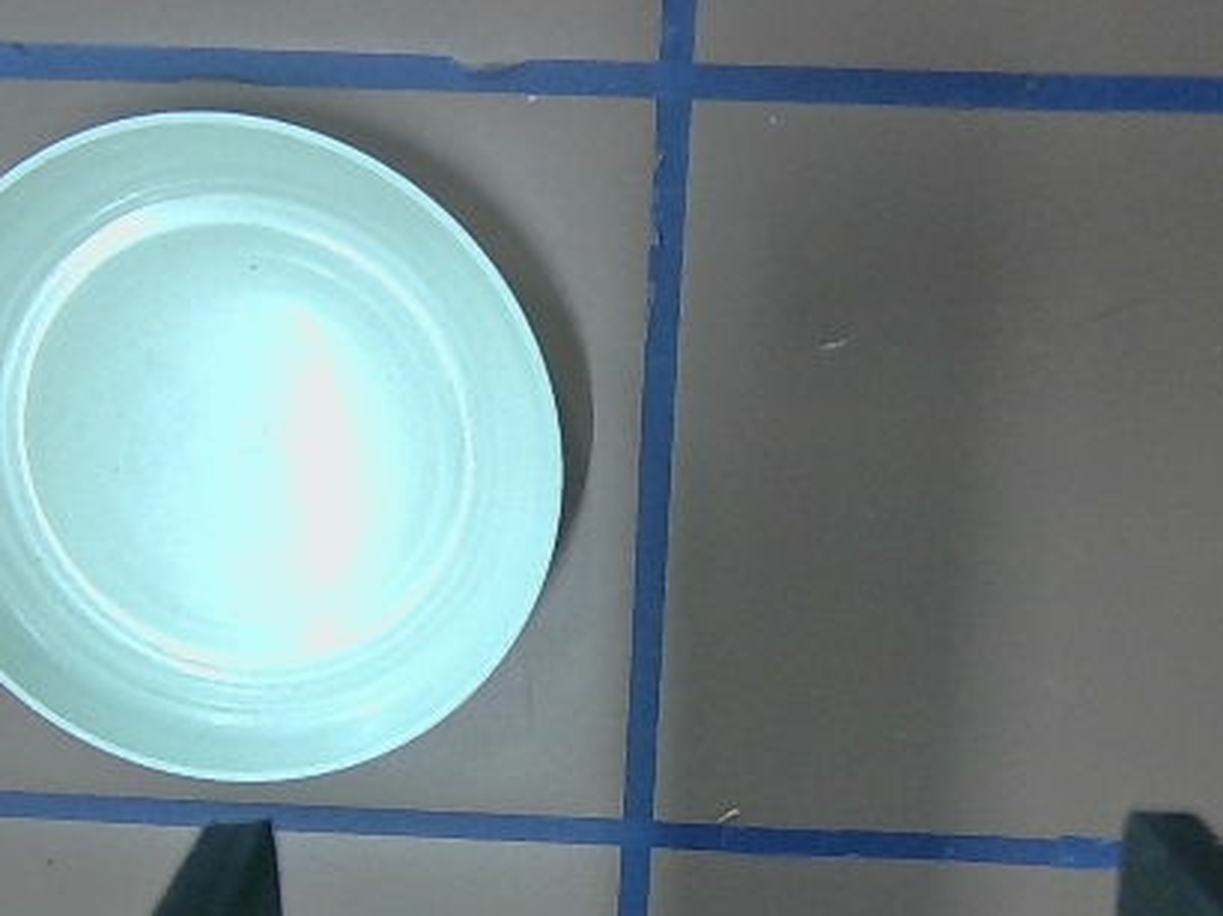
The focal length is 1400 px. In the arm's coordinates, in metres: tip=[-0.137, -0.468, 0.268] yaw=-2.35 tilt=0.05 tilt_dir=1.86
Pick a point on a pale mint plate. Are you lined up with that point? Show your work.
Pale mint plate: pixel (225, 437)
Where the gripper would land: (676, 418)
Error right in the image: about -0.135 m
Error up in the image: about -0.003 m
Image right, in the arm's axes = (cos(yaw), sin(yaw)) = (cos(-2.35), sin(-2.35)) = (-0.703, -0.711)
Image up, in the arm's axes = (-sin(yaw), cos(yaw)) = (0.711, -0.703)
Move = error right * image right + error up * image up = -0.135 * (-0.703, -0.711) + (-0.003) * (0.711, -0.703) = (0.093, 0.098) m
New position = tip + move = (-0.137, -0.468) + (0.093, 0.098) = (-0.044, -0.370) m
Length of the move = sqrt(0.093^2 + 0.098^2) = 0.135 m
Lined up (within 0.02 m)? 0.135 >= 0.02, so no
